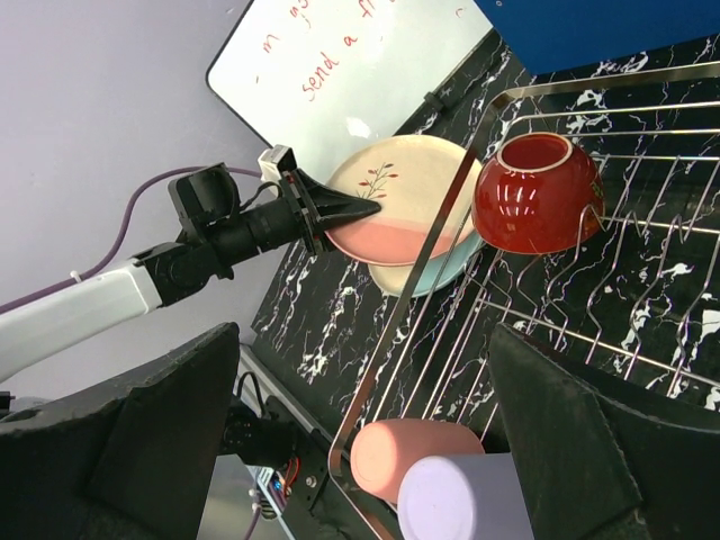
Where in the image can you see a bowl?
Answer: (534,194)
